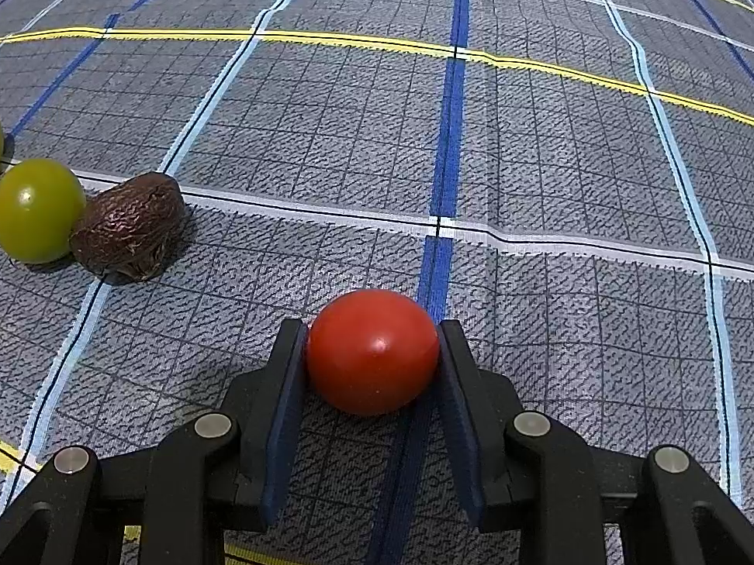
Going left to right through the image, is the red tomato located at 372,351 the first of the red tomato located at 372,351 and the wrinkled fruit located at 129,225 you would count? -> no
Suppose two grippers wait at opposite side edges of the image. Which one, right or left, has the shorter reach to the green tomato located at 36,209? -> left
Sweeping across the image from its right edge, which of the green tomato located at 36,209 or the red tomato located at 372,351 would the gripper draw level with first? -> the red tomato
